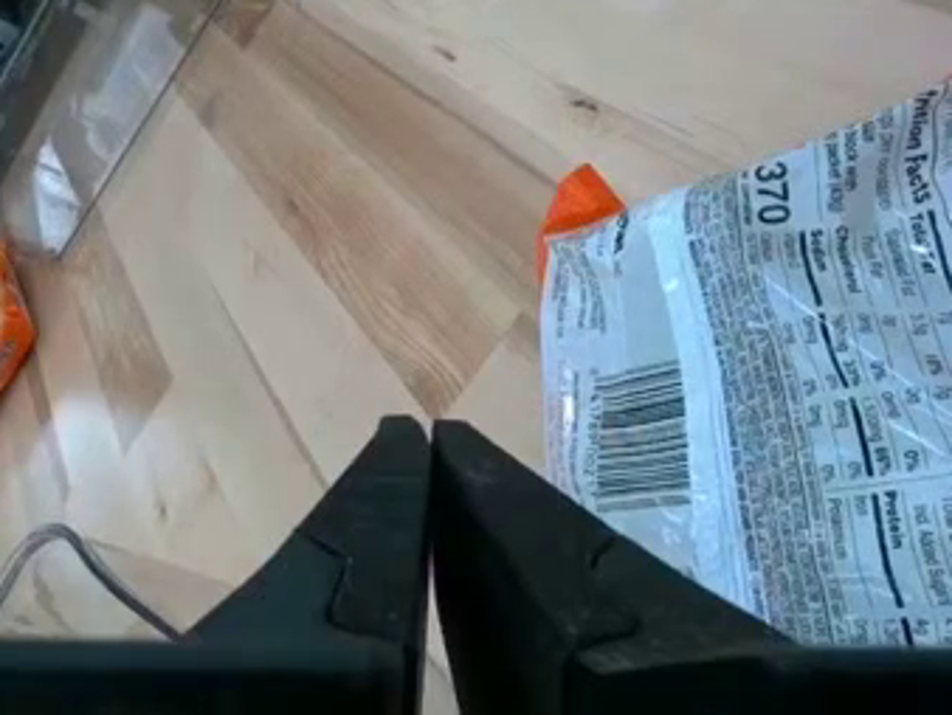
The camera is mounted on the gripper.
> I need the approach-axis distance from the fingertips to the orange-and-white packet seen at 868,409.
4.5 cm
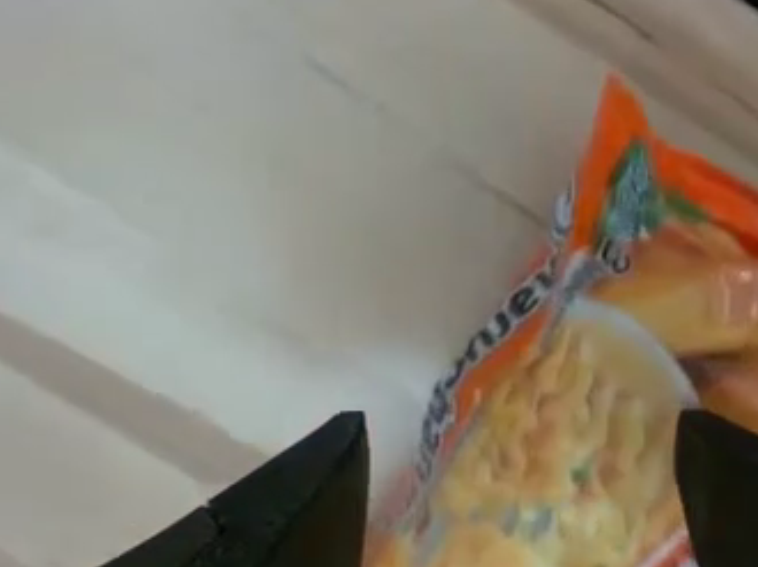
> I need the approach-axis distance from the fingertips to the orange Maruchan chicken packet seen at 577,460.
1.3 cm
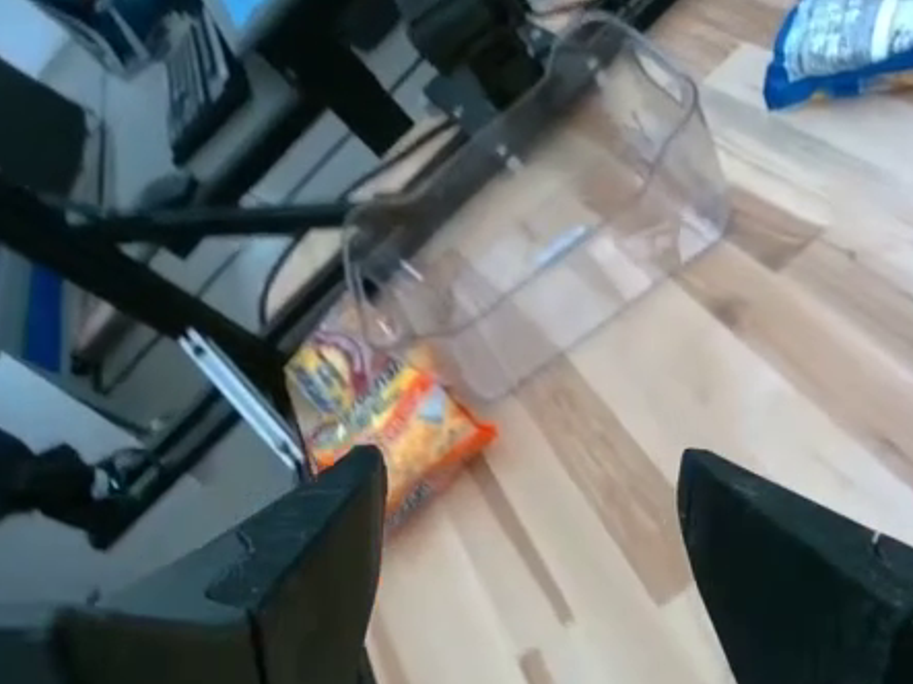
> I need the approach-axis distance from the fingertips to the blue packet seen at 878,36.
35.3 cm
